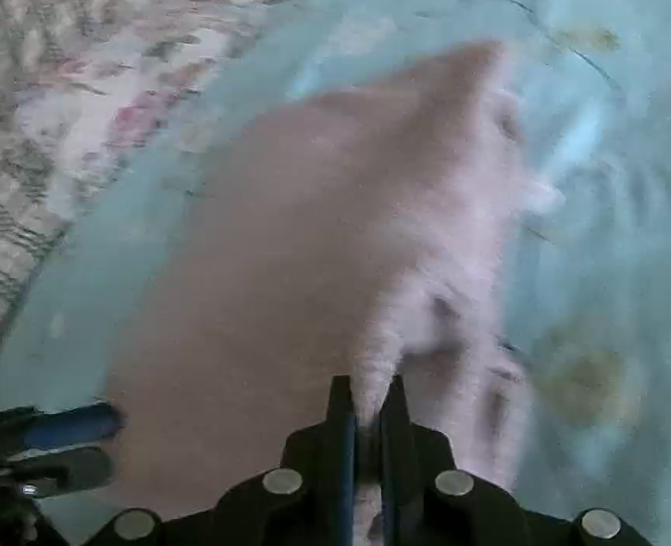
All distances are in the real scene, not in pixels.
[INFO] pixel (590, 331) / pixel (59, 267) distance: 57.7 centimeters
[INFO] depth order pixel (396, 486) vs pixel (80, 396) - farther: Pixel (80, 396)
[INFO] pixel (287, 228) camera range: 22.5 centimeters
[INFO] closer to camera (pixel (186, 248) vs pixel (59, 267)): Pixel (186, 248)
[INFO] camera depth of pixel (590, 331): 17.9 centimeters
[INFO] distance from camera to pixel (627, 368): 15.8 centimeters
